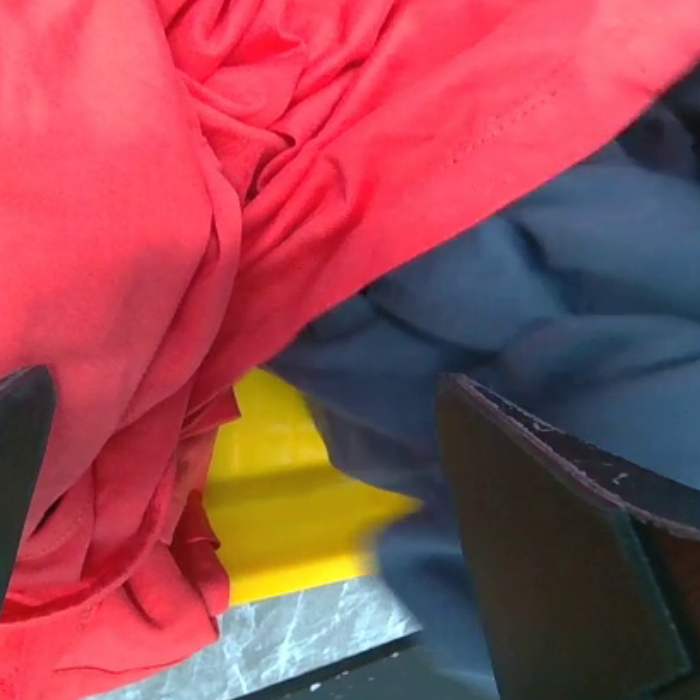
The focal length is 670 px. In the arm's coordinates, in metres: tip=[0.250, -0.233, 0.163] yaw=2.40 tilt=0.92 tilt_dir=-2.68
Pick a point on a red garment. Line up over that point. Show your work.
Red garment: pixel (115, 233)
Where the gripper would land: (192, 365)
Offset right in the image: about -0.025 m
Offset up in the image: about 0.034 m
Image right, in the arm's axes = (cos(yaw), sin(yaw)) = (cos(2.40), sin(2.40)) = (-0.737, 0.675)
Image up, in the arm's axes = (-sin(yaw), cos(yaw)) = (-0.675, -0.737)
Move = offset right * image right + offset up * image up = -0.025 * (-0.737, 0.675) + 0.034 * (-0.675, -0.737) = (-0.005, -0.042) m
Target = tip + move = (0.250, -0.233) + (-0.005, -0.042) = (0.245, -0.275) m
Length of the move = sqrt((-0.005)^2 + (-0.042)^2) = 0.042 m
Already lined up (within 0.02 m)? 0.042 >= 0.02, so no
